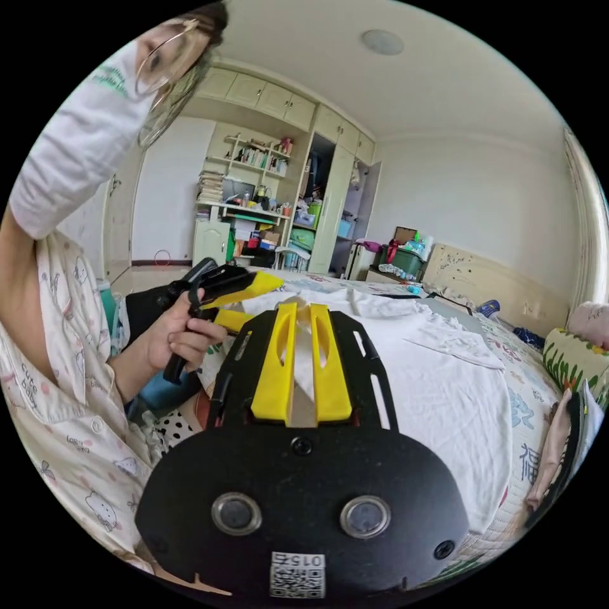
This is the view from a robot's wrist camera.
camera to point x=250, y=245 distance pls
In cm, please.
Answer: Close to 305.3 cm.
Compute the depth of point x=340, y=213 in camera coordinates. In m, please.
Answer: Somewhere near 3.306 m.
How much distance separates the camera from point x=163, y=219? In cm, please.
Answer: Roughly 234.8 cm.
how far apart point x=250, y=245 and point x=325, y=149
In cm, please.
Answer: Straight line: 244.3 cm.
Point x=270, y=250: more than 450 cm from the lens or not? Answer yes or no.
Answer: no
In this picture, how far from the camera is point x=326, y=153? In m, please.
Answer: That's 2.795 m.
